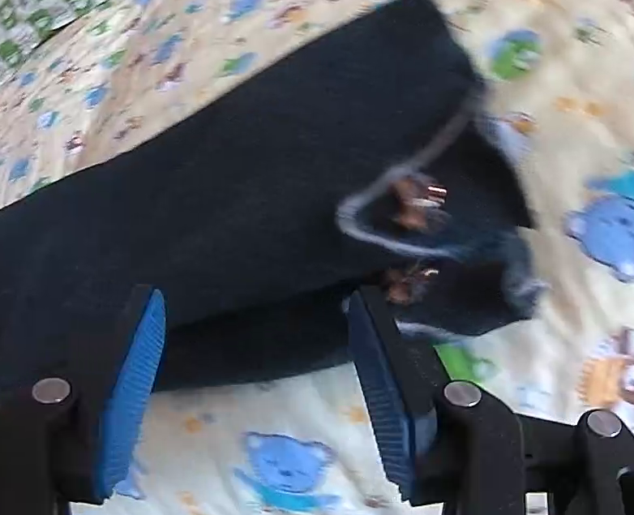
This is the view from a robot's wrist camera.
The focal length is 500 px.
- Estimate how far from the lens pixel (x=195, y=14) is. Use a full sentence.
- In camera coordinates, pixel (x=195, y=14) has a depth of 36.2 centimeters.
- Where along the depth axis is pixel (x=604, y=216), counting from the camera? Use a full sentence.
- The estimated depth of pixel (x=604, y=216) from the camera is 13.3 centimeters.
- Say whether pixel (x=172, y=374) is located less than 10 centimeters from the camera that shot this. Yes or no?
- no
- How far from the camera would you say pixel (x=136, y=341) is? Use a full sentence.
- Pixel (x=136, y=341) sits 9.5 centimeters from the camera.
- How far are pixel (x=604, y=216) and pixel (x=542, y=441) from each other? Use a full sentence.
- The real-world distance between pixel (x=604, y=216) and pixel (x=542, y=441) is approximately 8.3 centimeters.
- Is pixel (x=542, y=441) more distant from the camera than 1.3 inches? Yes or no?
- yes
